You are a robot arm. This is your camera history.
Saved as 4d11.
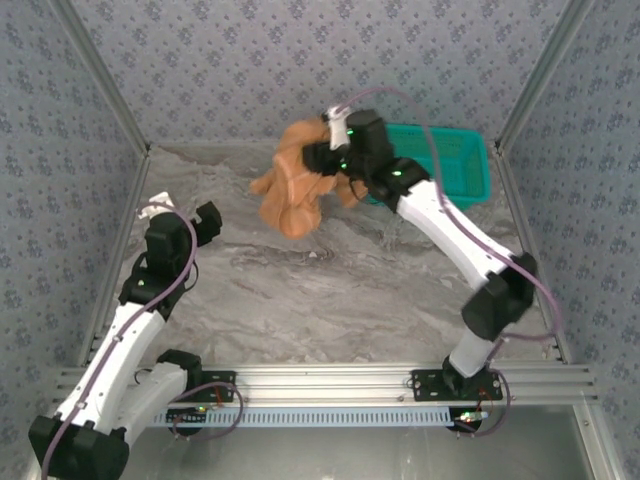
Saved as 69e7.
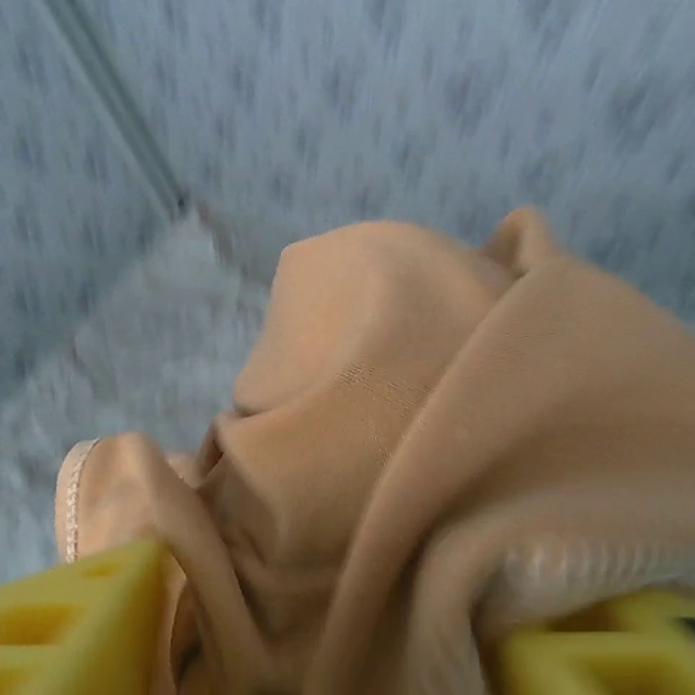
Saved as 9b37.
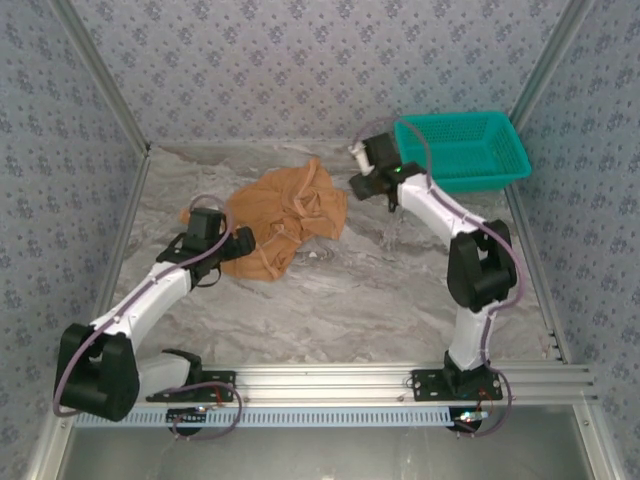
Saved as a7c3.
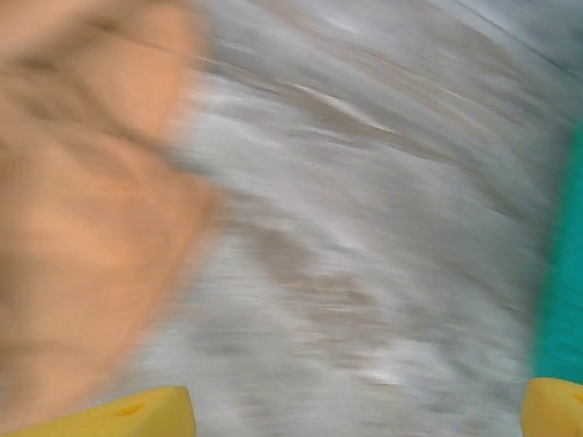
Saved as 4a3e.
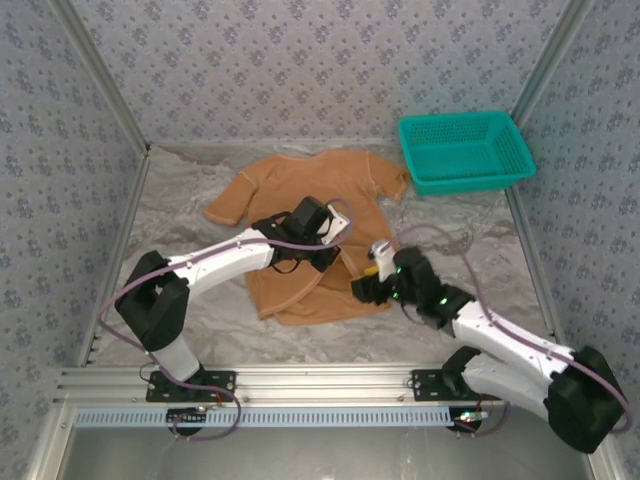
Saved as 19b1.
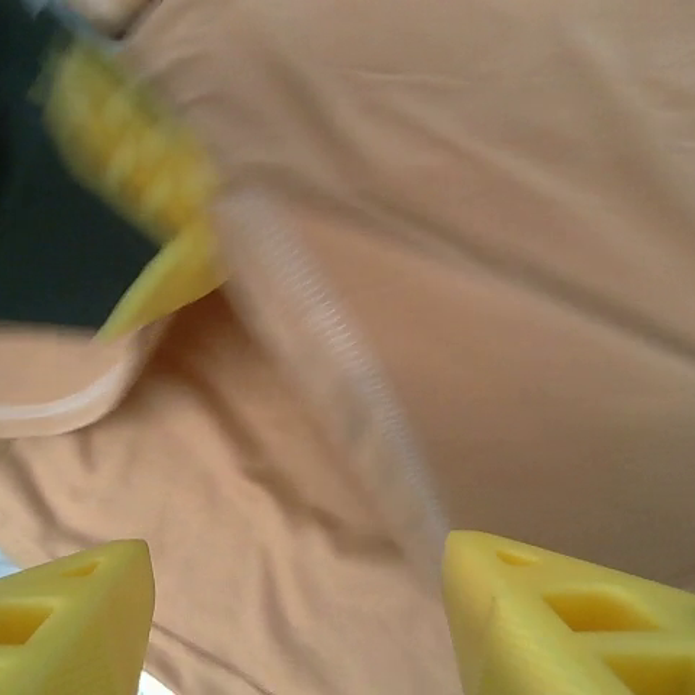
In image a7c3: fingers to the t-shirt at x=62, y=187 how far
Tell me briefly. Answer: Distance is 19.7 cm.
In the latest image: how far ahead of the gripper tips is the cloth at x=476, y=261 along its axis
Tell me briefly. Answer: The cloth at x=476, y=261 is 16.3 cm ahead.
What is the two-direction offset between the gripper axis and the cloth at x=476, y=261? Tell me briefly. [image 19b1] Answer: It needs 7.9 cm to the right and 0.3 cm up.
